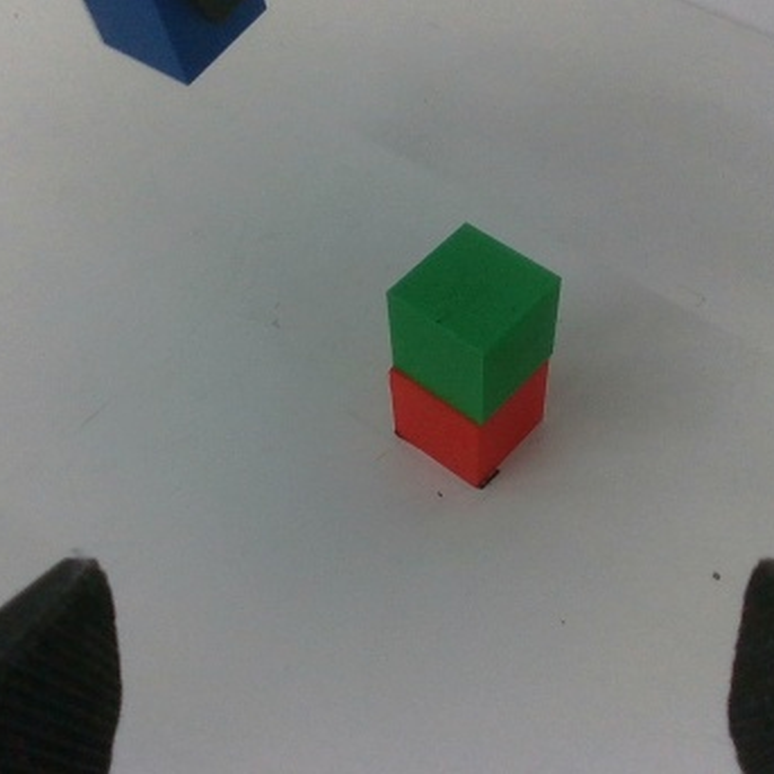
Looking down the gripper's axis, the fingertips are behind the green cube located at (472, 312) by 274 millimeters.
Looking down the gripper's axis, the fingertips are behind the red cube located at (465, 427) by 295 millimeters.
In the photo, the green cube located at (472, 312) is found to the right of the gripper.
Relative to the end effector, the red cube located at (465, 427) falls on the right.
